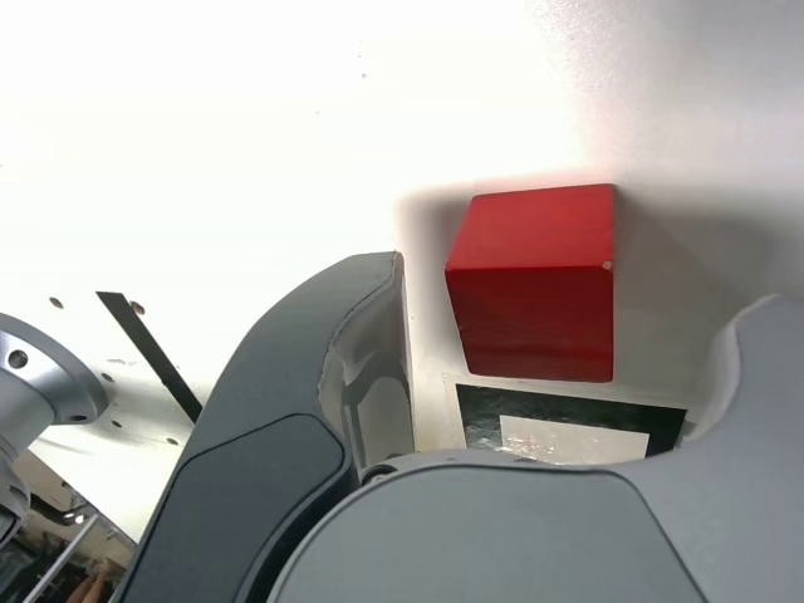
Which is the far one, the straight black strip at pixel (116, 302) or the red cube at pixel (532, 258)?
straight black strip
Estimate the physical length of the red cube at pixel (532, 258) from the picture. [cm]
5
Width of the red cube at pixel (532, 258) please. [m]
0.04
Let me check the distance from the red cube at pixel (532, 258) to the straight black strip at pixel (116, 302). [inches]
9
